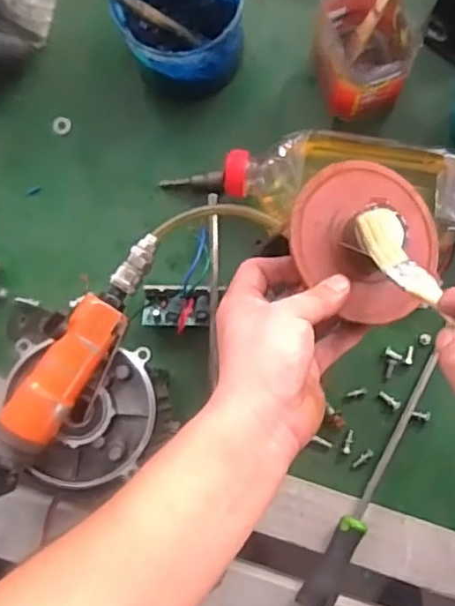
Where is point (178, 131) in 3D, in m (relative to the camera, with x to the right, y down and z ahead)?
(-0.045, -0.170, 0.656)

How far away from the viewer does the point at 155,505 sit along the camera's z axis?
32.4 cm

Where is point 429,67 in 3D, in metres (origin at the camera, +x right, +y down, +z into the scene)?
(0.211, -0.239, 0.640)

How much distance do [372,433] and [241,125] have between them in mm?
339

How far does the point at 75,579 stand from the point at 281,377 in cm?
15.1

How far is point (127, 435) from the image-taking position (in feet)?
1.674

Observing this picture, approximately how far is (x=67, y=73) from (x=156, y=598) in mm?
523

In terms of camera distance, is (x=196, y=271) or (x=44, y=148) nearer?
(x=196, y=271)

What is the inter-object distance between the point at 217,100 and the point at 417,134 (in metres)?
0.215

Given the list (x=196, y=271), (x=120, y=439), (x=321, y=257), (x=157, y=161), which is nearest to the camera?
(x=321, y=257)

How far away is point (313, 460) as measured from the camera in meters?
0.598

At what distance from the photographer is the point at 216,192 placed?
60.9 centimetres

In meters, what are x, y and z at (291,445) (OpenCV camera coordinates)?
(0.040, 0.087, 0.362)

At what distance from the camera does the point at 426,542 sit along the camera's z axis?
576mm

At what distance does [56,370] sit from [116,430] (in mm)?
71

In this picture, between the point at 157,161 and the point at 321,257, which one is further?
the point at 157,161

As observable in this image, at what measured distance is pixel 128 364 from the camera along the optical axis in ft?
1.683

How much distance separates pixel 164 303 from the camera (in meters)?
0.606

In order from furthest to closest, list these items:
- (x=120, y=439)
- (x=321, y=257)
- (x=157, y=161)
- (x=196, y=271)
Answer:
1. (x=157, y=161)
2. (x=196, y=271)
3. (x=120, y=439)
4. (x=321, y=257)

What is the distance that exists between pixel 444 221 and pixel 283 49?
0.815ft

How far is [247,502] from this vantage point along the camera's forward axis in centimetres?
34.5

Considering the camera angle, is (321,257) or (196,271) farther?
(196,271)

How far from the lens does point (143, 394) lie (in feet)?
1.689
